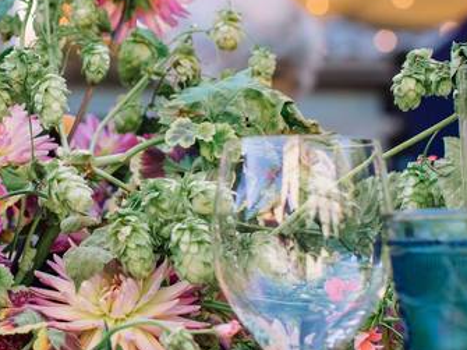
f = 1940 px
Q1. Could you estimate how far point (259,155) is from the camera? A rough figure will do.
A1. 1007 millimeters

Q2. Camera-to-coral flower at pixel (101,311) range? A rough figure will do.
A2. 1098 millimeters

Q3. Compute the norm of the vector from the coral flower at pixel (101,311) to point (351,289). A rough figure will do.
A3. 162 millimeters

